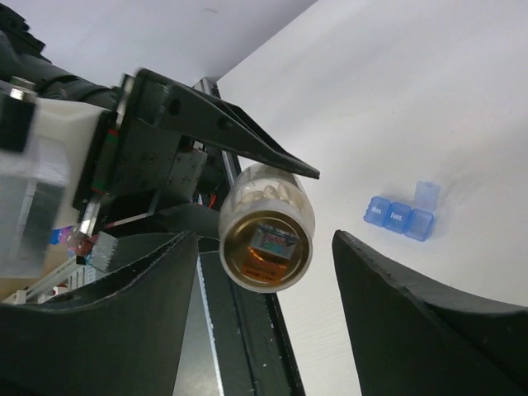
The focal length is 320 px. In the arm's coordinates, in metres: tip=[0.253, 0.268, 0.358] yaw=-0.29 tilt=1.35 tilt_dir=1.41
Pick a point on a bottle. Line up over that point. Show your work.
Bottle: at (266, 227)
Spot straight below the gripper: (264, 233)
Gap right in the picture ≈ 0.008 m
Gap up in the picture ≈ -0.002 m
Picture right, in the arm's axes = (cos(yaw), sin(yaw)) = (cos(-0.29), sin(-0.29)) = (0.958, -0.286)
Picture up, in the arm's axes = (-sin(yaw), cos(yaw)) = (0.286, 0.958)
Move = gap right × picture right + gap up × picture up = 0.008 × (0.958, -0.286) + (-0.002) × (0.286, 0.958) = (0.007, -0.004) m
Goal = tip + move = (0.253, 0.268) + (0.007, -0.004) = (0.260, 0.264) m
Length of the move = √(0.007² + (-0.004)²) = 0.008 m
Lined up before the move (within 0.02 m)? 0.008 < 0.02, so yes
